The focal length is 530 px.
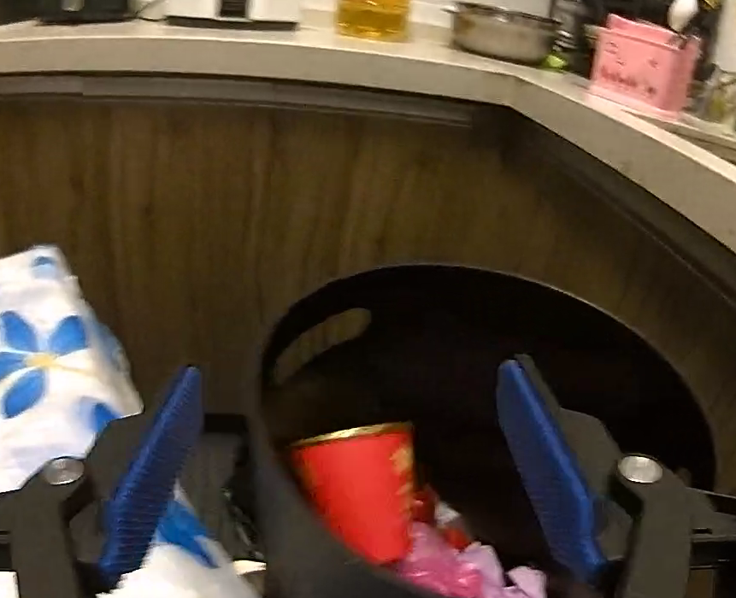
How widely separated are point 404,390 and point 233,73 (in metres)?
0.51

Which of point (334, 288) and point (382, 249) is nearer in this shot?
point (334, 288)

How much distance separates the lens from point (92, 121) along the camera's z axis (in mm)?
655

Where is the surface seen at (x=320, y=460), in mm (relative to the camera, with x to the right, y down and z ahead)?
(-28, 98, 305)

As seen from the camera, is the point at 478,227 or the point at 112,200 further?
the point at 478,227

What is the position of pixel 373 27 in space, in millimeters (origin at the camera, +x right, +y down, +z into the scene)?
(13, -542, 947)

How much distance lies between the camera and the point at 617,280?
51.0cm

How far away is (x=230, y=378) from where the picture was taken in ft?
3.12

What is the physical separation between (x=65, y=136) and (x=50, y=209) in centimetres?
12.8

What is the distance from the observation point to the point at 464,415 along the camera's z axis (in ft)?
1.19

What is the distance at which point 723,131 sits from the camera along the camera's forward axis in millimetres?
756

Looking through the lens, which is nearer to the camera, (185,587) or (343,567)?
(343,567)

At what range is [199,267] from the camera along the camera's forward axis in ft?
2.66

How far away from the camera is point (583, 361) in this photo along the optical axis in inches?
12.20

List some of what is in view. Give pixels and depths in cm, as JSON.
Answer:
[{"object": "pink bag", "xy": [438, 565], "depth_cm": 30.5}, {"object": "red paper cup", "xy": [358, 493], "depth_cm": 29.7}, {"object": "pale purple bag", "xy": [517, 583], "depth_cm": 32.1}]

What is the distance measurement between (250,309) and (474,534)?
0.59 m

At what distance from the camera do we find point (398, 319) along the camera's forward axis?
327 mm

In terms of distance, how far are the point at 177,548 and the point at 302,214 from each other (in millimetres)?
623
